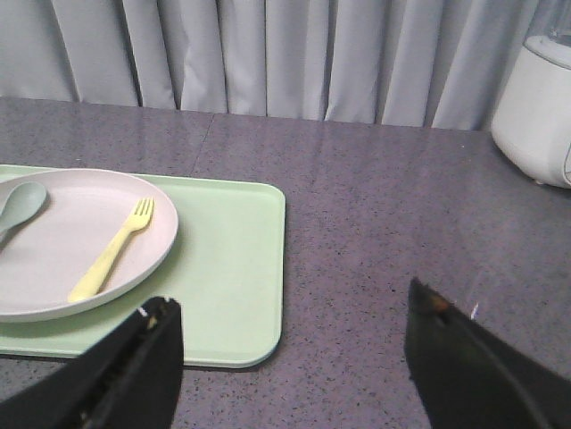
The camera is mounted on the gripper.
Scanning the photo from its right edge to its left, does the centre come before or after the fork seen at <87, 286>?
Before

Suppose the image were accidentally flipped top-to-bottom. On which side of centre would the fork seen at <87, 286> then be, right or left?
Left

